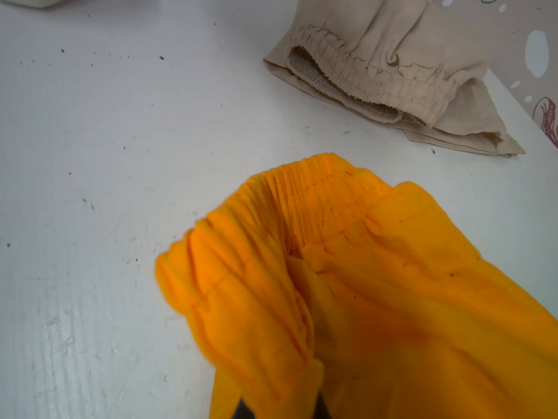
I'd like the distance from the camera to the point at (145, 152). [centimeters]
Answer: Looks like 17.5 cm.
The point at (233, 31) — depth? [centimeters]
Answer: Looks like 25.9 cm.
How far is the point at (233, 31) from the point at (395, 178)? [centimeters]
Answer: Looks like 23.1 cm.
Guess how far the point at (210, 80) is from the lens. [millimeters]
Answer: 220 mm or so.
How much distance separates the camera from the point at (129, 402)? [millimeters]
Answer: Roughly 120 mm.
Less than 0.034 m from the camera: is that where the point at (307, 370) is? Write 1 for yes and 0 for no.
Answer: 0
